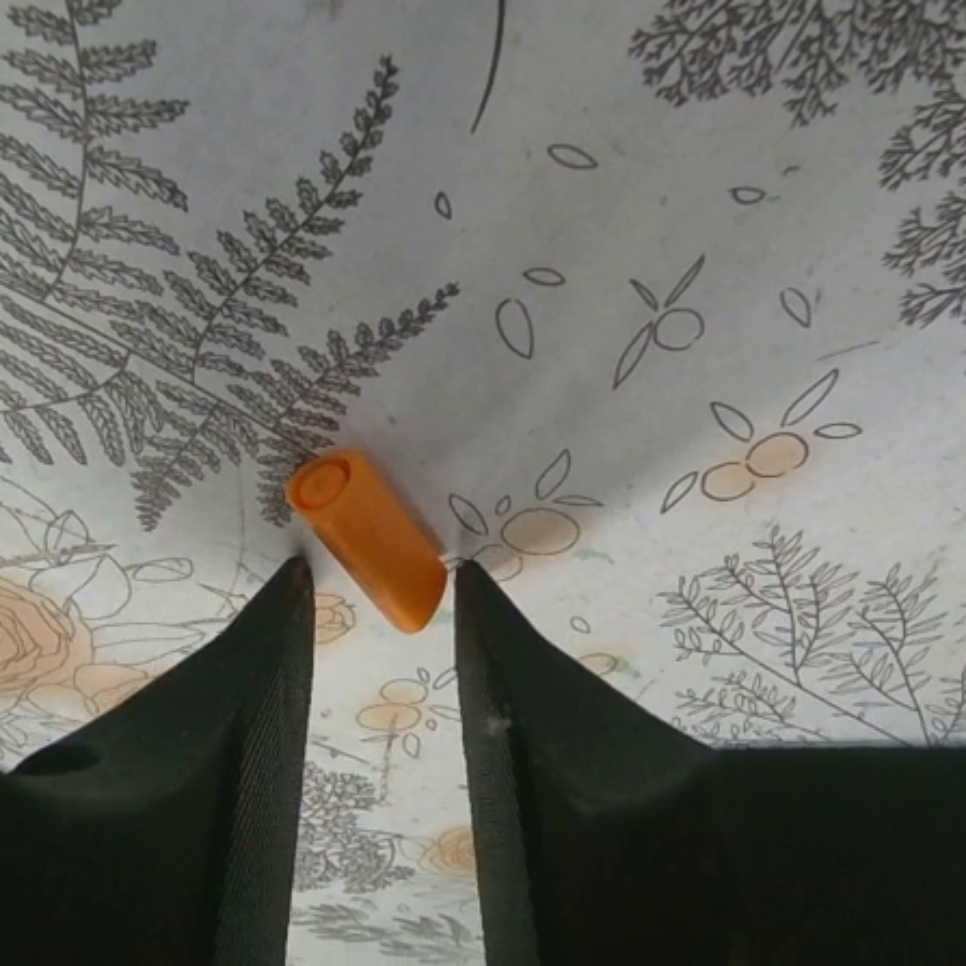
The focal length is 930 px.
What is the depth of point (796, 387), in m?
0.13
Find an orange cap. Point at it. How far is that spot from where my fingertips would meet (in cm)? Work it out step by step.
Where the fingertips would meet: pixel (386, 574), depth ≈ 14.9 cm
Orange cap: pixel (385, 549), depth ≈ 13.6 cm
Forward = object depth - fingertip depth = 13.6 - 14.9 = -1.3 cm
Right of the fingertips ≈ 0.0 cm
Down from the fingertips ≈ -0.5 cm
Distance = √(forward² + right² + down²) = √((-1.3)² + 0.0² + (-0.5)²) = 1.4 cm
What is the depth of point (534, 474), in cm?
13.7
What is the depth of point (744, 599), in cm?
16.3
